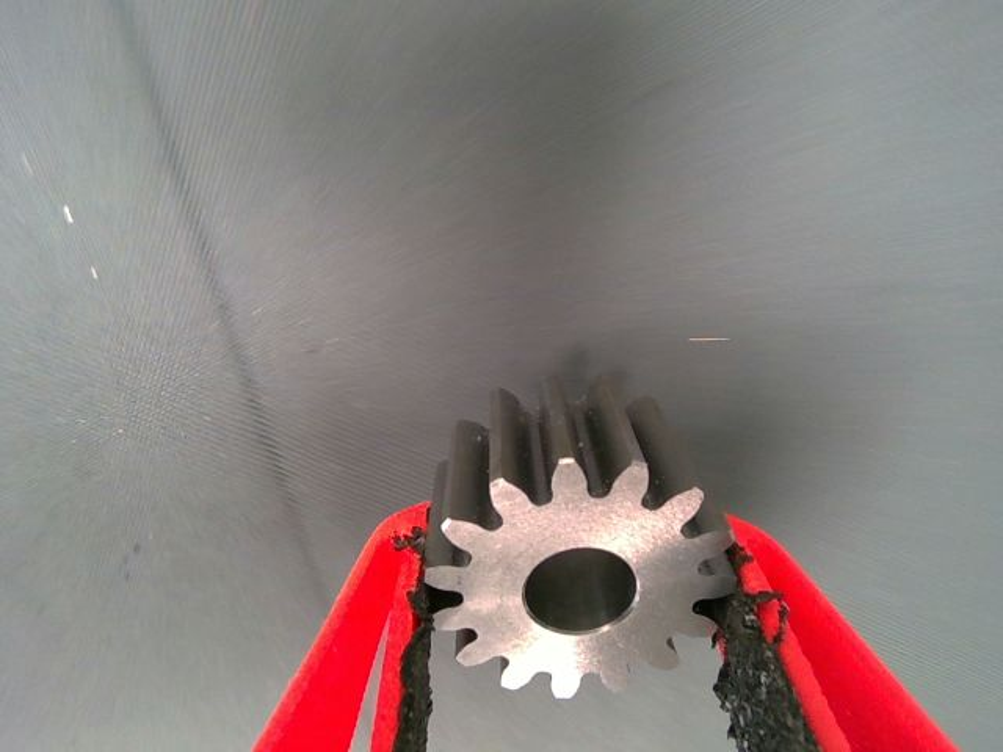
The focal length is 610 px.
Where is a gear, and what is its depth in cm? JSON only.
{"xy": [597, 489], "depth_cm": 7.6}
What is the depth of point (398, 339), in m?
0.112
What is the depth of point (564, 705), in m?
0.165
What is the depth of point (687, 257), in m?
0.110
